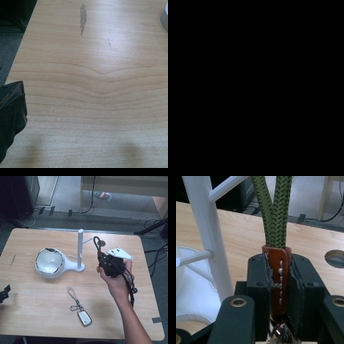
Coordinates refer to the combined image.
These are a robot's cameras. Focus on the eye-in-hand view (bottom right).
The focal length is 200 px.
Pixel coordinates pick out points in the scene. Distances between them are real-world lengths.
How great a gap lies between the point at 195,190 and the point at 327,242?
315 millimetres

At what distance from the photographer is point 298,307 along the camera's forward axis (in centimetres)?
8.2

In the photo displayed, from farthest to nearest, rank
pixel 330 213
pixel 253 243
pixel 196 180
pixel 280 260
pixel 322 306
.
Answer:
1. pixel 330 213
2. pixel 253 243
3. pixel 196 180
4. pixel 280 260
5. pixel 322 306

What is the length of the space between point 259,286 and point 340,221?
5.576ft

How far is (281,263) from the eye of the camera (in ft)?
0.309

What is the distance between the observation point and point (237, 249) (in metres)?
0.402

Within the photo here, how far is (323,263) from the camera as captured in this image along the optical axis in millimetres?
363

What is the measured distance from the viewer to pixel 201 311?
0.289 metres

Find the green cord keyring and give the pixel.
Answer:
[273, 196]

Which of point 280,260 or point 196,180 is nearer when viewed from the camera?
point 280,260

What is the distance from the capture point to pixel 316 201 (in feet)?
6.115

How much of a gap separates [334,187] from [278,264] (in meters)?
2.091

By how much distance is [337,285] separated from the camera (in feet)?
1.072

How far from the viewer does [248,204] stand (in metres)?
1.877

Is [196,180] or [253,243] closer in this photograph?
[196,180]

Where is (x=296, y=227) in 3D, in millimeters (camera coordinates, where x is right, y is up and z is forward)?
(80, 72, 447)

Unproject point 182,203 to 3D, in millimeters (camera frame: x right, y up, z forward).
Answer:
(-212, 156, 555)

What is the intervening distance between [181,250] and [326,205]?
5.388ft
